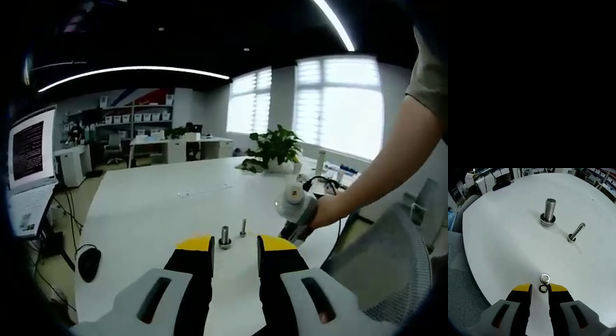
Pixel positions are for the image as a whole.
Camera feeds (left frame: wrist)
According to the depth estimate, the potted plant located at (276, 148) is 1.0 metres from the camera.
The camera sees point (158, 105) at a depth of 4.7 metres.
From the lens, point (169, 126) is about 5.2 metres away.
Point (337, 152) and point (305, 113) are 0.9 metres apart.
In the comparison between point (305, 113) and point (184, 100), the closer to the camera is point (305, 113).
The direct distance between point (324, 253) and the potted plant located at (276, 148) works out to 0.8 metres.
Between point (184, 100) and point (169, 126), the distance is 1.3 metres.
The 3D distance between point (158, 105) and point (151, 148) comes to 1.8 metres.
